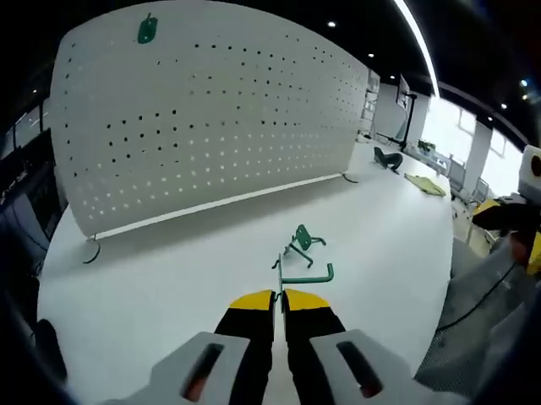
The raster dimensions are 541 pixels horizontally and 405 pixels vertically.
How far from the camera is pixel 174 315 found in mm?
148

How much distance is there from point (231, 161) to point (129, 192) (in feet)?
0.606

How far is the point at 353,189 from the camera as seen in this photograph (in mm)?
472

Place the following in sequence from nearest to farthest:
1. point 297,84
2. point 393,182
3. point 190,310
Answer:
point 190,310 < point 297,84 < point 393,182

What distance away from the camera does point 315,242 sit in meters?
0.279

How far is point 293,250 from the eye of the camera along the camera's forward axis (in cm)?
26.0

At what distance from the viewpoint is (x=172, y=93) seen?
0.589ft

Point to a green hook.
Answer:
(303, 280)

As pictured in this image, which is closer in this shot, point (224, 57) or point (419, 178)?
point (224, 57)

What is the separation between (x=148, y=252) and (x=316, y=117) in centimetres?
41.6

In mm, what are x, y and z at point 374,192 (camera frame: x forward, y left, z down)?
(476, -296, -42)

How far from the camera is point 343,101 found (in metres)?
0.379

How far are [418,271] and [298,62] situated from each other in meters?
0.447

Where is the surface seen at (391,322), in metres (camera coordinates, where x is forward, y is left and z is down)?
(0.158, -0.152, 0.151)

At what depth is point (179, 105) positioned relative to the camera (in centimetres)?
19.7

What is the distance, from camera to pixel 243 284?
201mm

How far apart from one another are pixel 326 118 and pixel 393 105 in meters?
5.374

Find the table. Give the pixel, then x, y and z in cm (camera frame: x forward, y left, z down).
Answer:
(169, 278), at (18.5, 13.4, 9.2)

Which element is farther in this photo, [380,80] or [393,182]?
[380,80]
